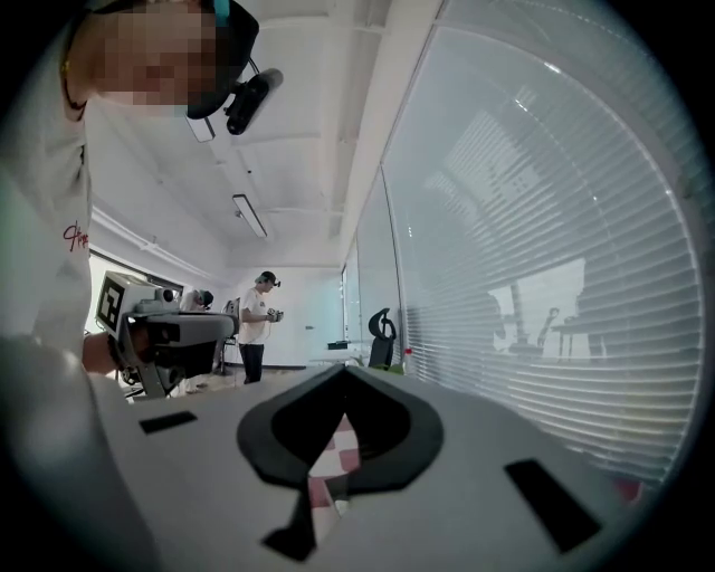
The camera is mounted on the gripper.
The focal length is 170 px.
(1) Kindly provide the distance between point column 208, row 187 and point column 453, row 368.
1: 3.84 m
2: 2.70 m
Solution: 1
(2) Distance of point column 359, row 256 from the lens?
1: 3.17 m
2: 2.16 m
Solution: 2
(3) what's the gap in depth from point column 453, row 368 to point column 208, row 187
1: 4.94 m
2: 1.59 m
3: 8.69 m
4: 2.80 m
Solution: 2
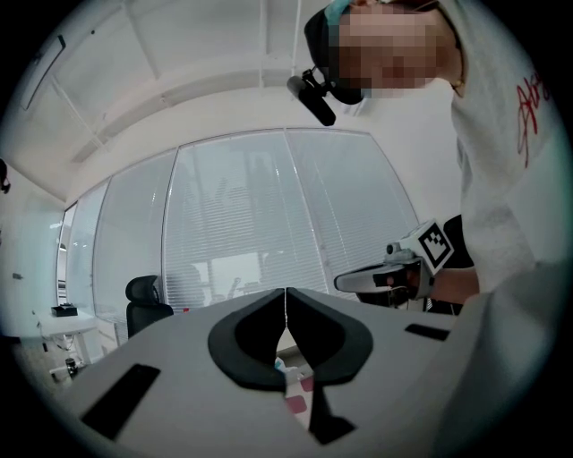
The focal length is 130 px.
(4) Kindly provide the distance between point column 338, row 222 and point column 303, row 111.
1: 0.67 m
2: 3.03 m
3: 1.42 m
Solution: 3
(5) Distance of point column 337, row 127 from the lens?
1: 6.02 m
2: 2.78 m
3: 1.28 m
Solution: 3
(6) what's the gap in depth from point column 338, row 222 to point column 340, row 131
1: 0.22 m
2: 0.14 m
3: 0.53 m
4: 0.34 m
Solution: 4
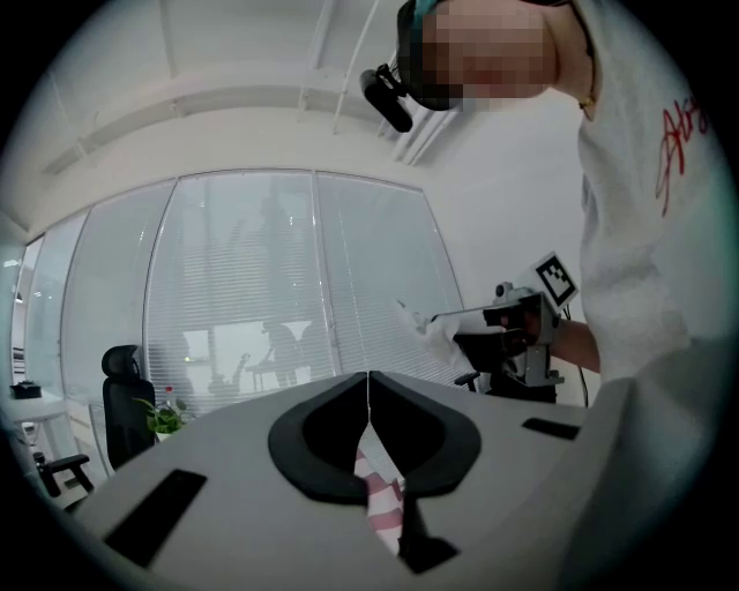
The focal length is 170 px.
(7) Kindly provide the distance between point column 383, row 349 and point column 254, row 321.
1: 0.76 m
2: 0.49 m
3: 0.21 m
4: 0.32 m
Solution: 1
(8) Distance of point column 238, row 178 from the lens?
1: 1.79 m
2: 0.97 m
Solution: 2
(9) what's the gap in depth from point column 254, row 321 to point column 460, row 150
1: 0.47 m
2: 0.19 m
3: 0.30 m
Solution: 1
